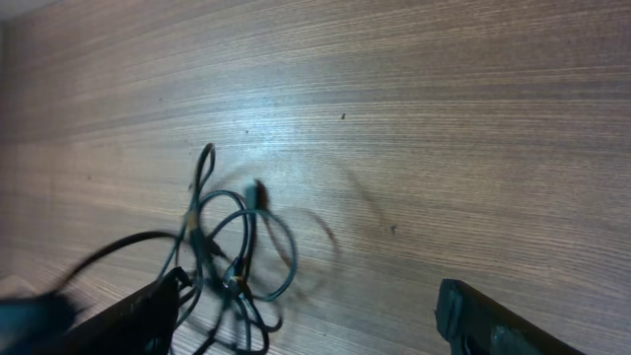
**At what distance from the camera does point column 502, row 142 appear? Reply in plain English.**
I'd say 27.3 cm.

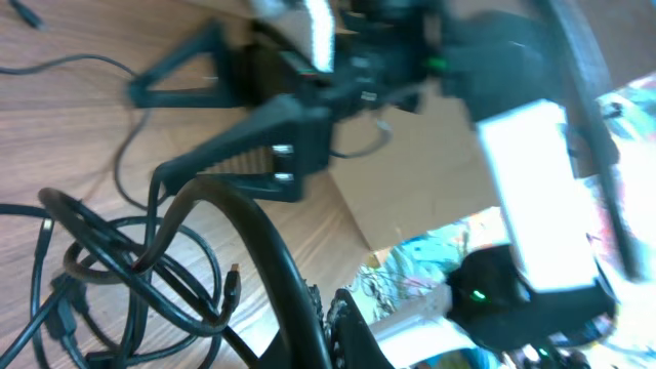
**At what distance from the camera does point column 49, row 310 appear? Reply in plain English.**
I'd say 34.0 cm.

